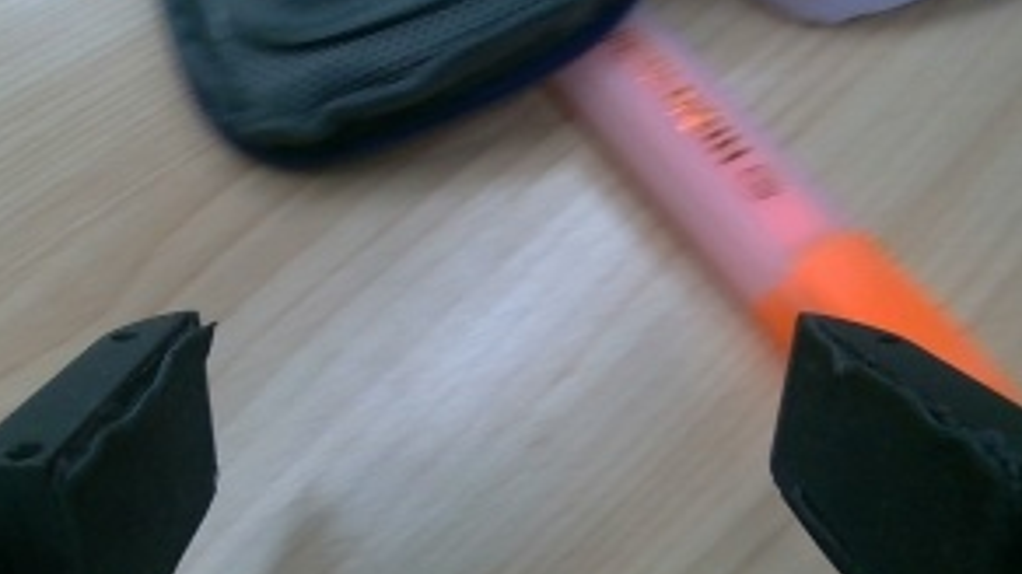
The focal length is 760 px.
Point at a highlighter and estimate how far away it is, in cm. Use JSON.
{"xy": [757, 211], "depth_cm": 13.7}
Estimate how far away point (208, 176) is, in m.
0.157
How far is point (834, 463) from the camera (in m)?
0.091
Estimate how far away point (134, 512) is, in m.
0.081
